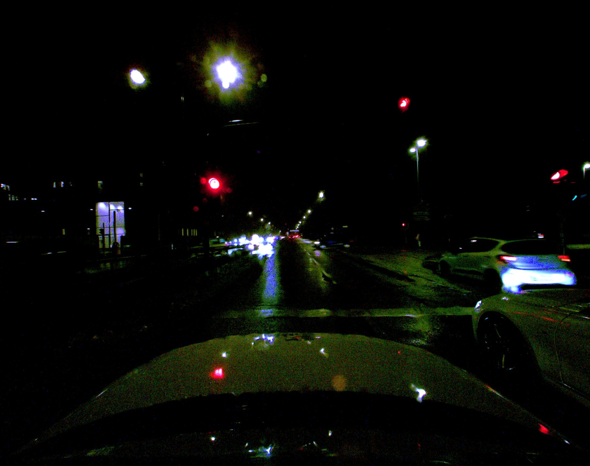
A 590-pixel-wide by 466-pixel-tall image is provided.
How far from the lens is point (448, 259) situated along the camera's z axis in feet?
29.5

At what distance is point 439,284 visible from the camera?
25.8 ft

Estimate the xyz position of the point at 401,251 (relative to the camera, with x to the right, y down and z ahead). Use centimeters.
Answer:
(880, 149, 2126)

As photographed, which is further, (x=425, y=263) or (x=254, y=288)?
(x=425, y=263)

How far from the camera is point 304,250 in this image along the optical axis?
26.1 meters

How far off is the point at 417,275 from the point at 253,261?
7.86 meters

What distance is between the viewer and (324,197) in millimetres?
56585

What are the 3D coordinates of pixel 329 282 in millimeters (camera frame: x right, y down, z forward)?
(1151, 1638, 8533)

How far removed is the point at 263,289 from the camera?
7587 millimetres

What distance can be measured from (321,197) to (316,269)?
1818 inches

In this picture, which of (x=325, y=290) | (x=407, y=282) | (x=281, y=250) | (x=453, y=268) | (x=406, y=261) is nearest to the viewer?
(x=325, y=290)

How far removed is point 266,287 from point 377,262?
811 cm

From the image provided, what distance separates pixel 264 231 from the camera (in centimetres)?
4220

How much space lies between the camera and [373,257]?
16.6m

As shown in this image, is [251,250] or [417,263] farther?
[251,250]

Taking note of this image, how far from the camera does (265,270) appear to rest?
11.6m

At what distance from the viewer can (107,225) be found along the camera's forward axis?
27.8 meters

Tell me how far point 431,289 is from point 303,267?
6151 mm

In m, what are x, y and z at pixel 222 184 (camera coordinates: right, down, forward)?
(-2.57, -1.69, 8.98)

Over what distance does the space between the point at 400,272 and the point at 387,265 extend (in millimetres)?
2158

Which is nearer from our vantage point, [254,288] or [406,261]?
[254,288]

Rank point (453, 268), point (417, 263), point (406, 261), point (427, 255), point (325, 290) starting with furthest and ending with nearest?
point (427, 255), point (406, 261), point (417, 263), point (453, 268), point (325, 290)

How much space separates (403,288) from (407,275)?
234cm
